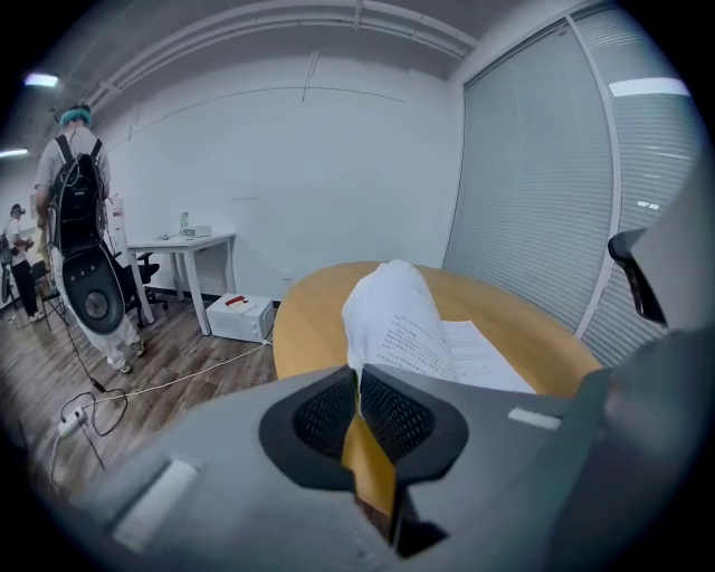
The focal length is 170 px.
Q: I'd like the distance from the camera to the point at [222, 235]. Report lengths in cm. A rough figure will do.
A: 121 centimetres
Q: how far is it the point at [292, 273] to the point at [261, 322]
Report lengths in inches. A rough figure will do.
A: 23 inches
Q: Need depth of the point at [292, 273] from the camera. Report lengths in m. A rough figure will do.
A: 1.57 metres
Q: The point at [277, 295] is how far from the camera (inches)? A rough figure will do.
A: 64 inches
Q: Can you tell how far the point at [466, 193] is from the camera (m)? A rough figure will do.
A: 1.08 metres
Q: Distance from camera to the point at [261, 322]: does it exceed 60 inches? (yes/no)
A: No
